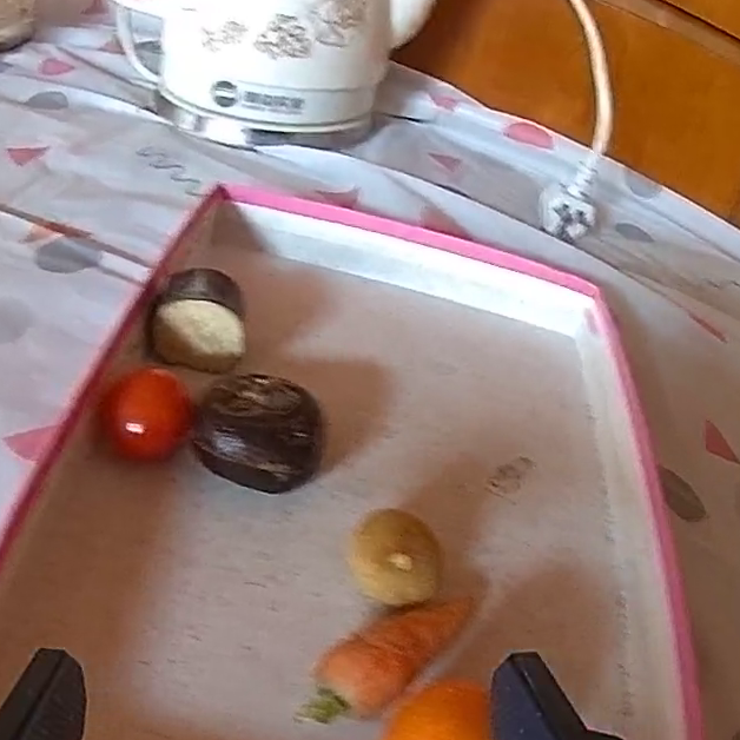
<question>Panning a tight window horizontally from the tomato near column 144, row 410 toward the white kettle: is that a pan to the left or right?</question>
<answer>right</answer>
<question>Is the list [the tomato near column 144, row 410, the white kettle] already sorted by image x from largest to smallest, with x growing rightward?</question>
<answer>no</answer>
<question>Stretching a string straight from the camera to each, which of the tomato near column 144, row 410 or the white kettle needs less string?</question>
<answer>the tomato</answer>
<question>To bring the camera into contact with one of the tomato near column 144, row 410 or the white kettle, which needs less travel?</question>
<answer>the tomato</answer>
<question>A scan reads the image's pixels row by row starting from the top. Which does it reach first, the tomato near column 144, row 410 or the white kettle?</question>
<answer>the white kettle</answer>
